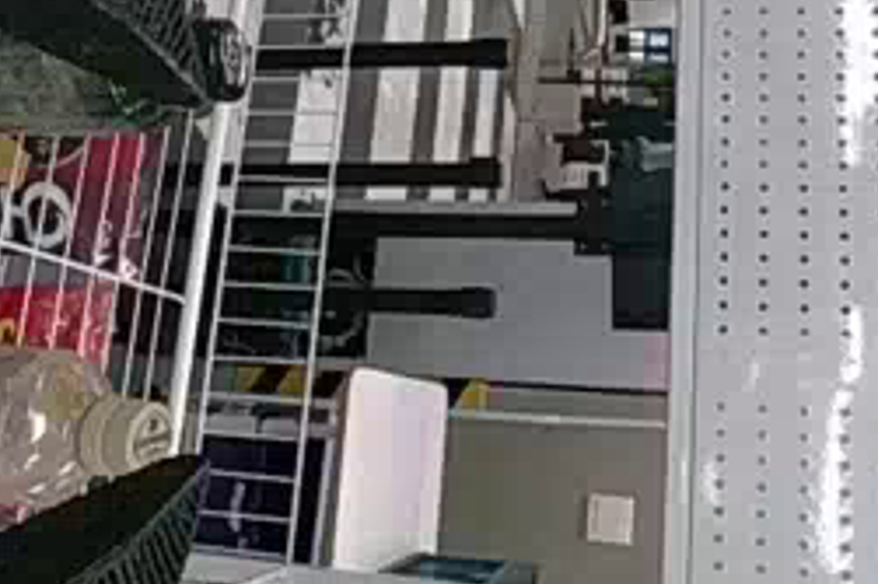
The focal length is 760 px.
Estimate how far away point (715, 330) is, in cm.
47.9
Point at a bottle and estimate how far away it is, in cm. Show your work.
Pixel: (1, 424)
Opposite edges: (10, 501), (25, 351)
Span in the image = sqrt((25 - 10)^2 + (501 - 351)^2) = 151 px
Actual span ≈ 5.5 cm
Depth = focal length * actual span / span in the image = 760 * 5.5 / 151 = 27.7 cm
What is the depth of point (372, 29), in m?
3.320
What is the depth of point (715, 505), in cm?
44.8
